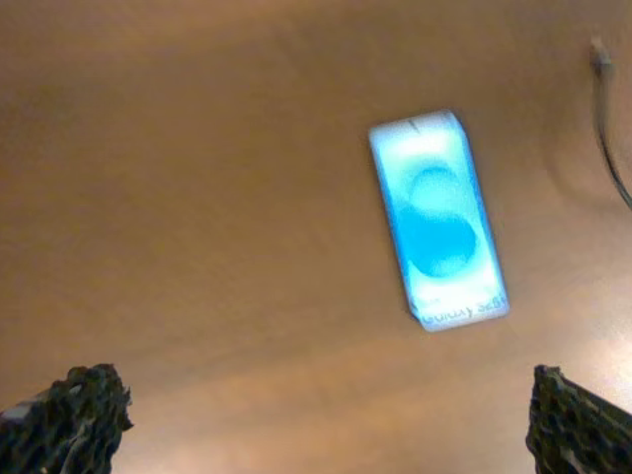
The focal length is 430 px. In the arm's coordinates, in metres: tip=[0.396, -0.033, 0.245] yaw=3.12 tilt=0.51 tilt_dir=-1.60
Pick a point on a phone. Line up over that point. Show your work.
Phone: at (421, 150)
Where the gripper would land: (330, 297)
Error right in the image ≈ 0.071 m
Error up in the image ≈ 0.120 m
Image right, in the arm's axes = (cos(yaw), sin(yaw)) = (cos(3.12), sin(3.12)) = (-1.000, 0.022)
Image up, in the arm's axes = (-sin(yaw), cos(yaw)) = (-0.022, -1.000)
Move = error right × image right + error up × image up = 0.071 × (-1.000, 0.022) + 0.120 × (-0.022, -1.000) = (-0.074, -0.118) m
New position = tip + move = (0.396, -0.033) + (-0.074, -0.118) = (0.322, -0.151) m
Length of the move = √((-0.074)² + (-0.118)²) = 0.139 m
Already lined up (within 0.02 m)? 0.139 ≥ 0.02, so no
